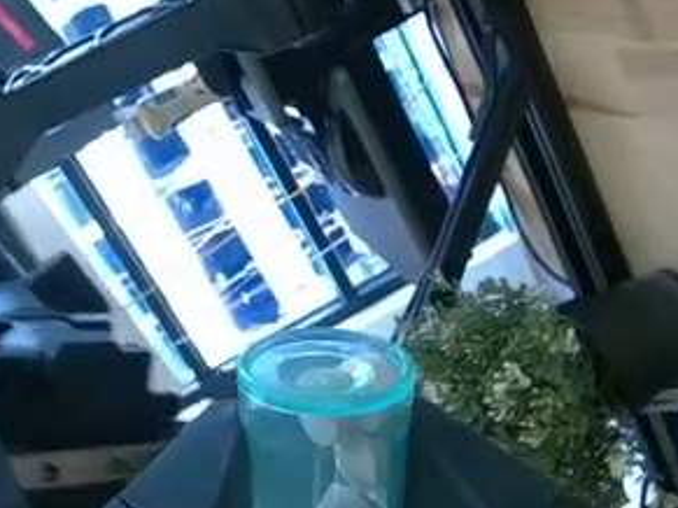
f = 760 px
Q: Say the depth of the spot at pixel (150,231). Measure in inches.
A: 143.7 in, roughly.
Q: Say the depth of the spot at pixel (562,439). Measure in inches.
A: 17.7 in, roughly.
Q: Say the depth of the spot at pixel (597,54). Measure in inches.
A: 18.8 in, roughly.
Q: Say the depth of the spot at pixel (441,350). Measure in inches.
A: 19.3 in, roughly.
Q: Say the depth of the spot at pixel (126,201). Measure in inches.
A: 141.2 in, roughly.
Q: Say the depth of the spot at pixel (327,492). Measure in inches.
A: 3.7 in, roughly.
